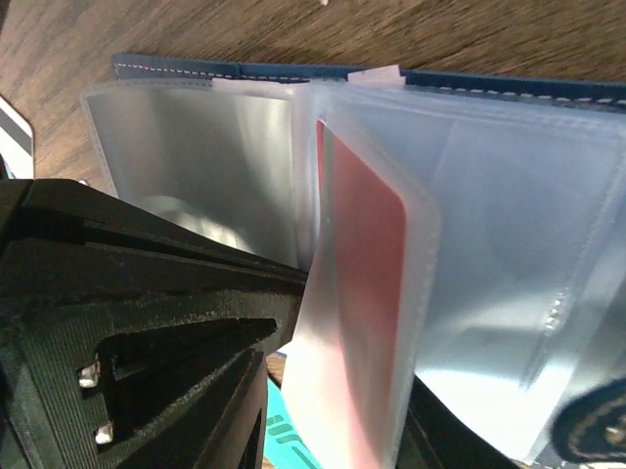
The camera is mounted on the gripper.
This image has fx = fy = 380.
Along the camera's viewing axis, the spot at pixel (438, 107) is 0.079 m out.
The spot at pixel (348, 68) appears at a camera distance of 0.090 m.
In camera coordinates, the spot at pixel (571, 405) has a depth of 0.094 m.
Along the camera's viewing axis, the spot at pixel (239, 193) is 0.120 m out.
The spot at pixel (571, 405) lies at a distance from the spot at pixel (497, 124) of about 0.073 m.
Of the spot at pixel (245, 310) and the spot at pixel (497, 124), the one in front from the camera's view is the spot at pixel (497, 124).
